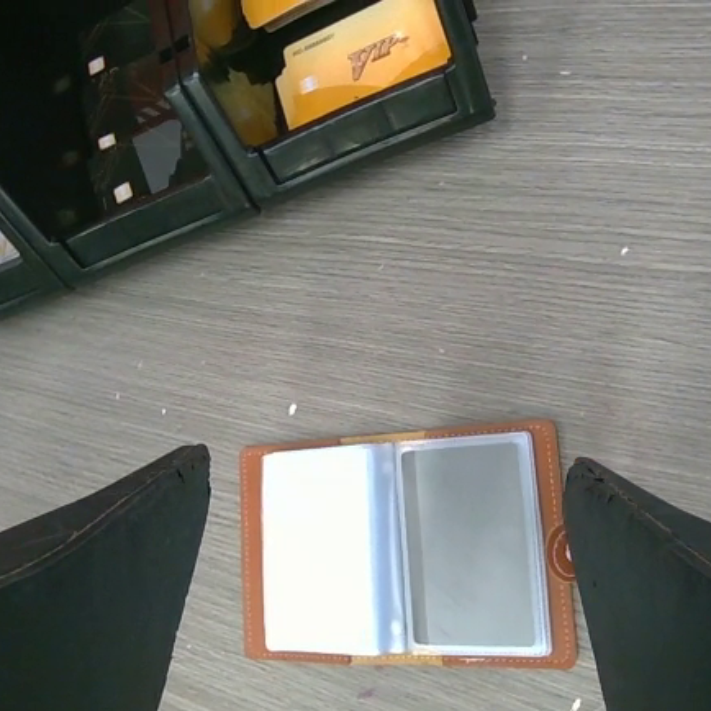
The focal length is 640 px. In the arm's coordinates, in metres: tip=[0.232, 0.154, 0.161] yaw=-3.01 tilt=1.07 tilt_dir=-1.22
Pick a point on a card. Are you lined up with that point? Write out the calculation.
Card: at (393, 41)
Going straight down, the gripper lands at: (507, 482)
Offset right in the picture ≈ -0.050 m
Offset up in the picture ≈ 0.218 m
Picture right, in the arm's axes = (cos(yaw), sin(yaw)) = (cos(-3.01), sin(-3.01)) = (-0.991, -0.131)
Picture up, in the arm's axes = (-sin(yaw), cos(yaw)) = (0.131, -0.991)
Move = offset right × picture right + offset up × picture up = -0.050 × (-0.991, -0.131) + 0.218 × (0.131, -0.991) = (0.078, -0.209) m
Target = tip + move = (0.232, 0.154) + (0.078, -0.209) = (0.310, -0.055) m
Length of the move = √(0.078² + (-0.209)²) = 0.223 m
Lined up (within 0.02 m)? 0.223 ≥ 0.02, so no
